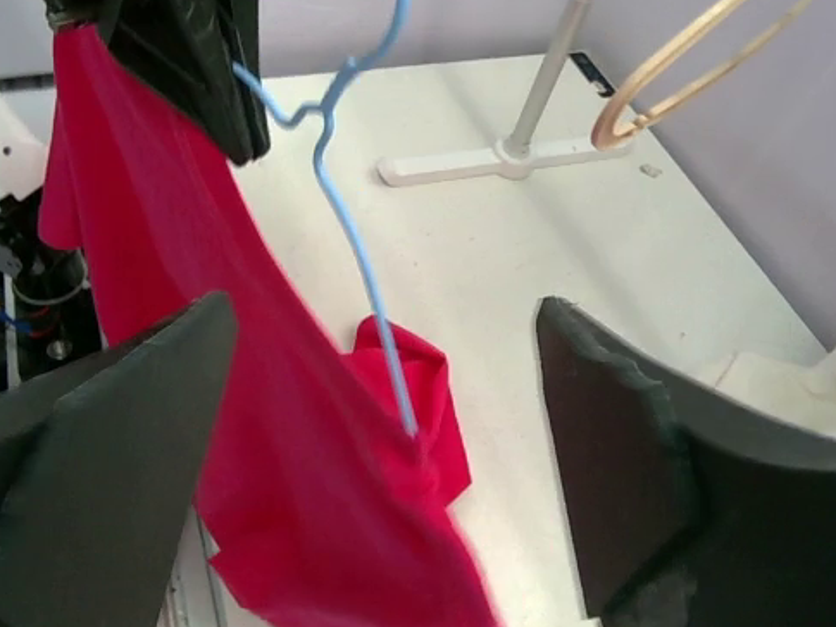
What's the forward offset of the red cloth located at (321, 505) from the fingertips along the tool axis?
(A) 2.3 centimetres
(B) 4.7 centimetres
A
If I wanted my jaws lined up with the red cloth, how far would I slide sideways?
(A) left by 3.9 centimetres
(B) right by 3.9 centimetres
A
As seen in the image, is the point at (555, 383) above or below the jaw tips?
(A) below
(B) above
A
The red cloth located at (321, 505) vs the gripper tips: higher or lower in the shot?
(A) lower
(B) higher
A
